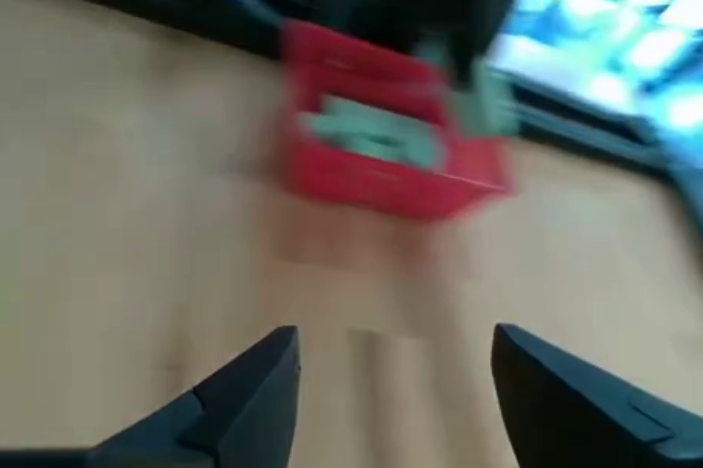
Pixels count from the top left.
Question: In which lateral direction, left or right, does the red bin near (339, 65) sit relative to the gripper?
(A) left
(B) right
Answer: (A) left

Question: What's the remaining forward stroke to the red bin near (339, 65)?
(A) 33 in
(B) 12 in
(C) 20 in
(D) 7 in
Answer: (B) 12 in

